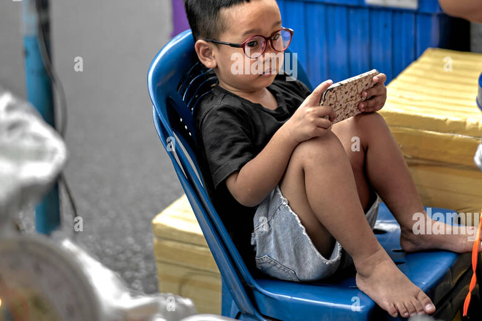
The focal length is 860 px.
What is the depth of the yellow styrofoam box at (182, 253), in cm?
202.0
